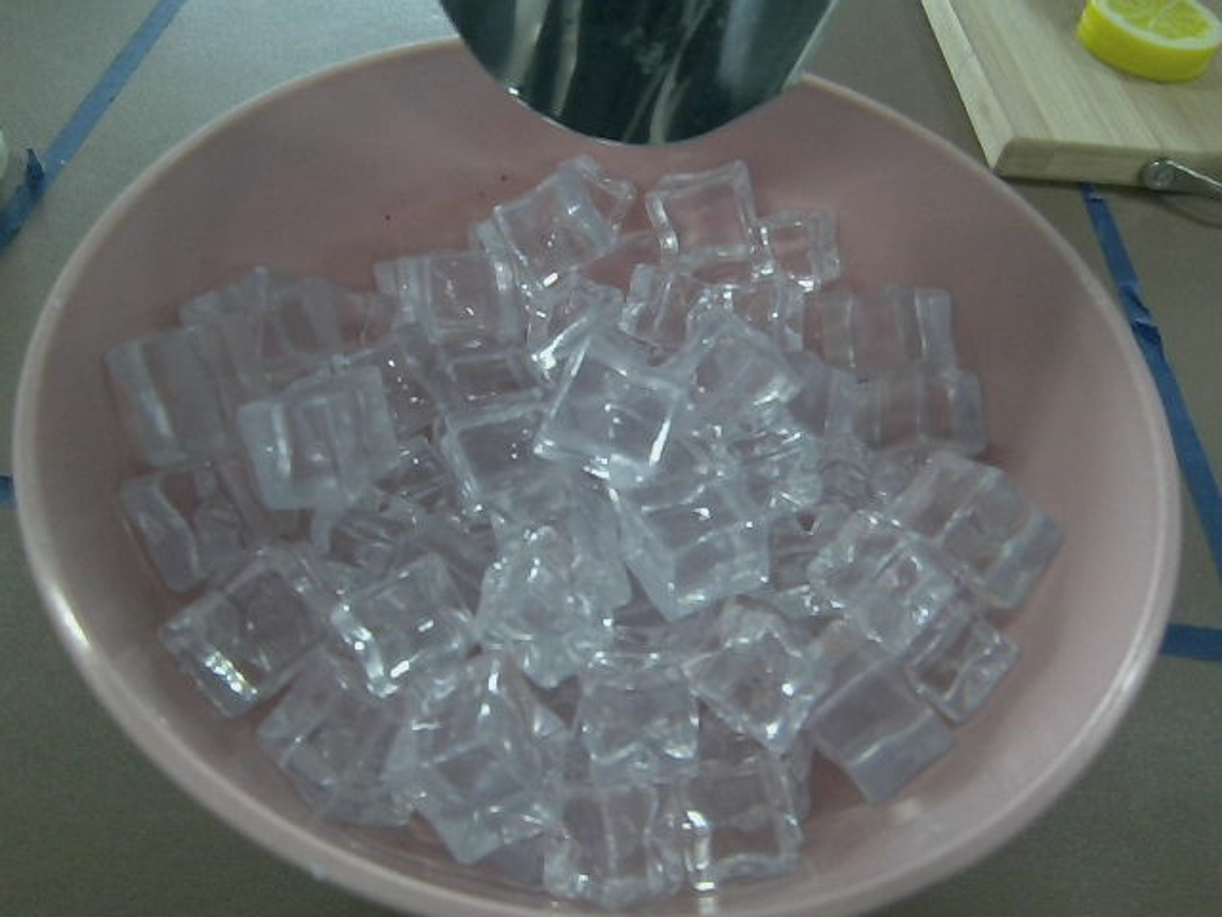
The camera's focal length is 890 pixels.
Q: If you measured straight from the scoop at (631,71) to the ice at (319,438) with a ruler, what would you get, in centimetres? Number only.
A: 9.6
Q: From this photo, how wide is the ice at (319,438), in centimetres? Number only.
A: 3.1
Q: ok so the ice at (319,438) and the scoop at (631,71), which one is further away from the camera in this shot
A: ice
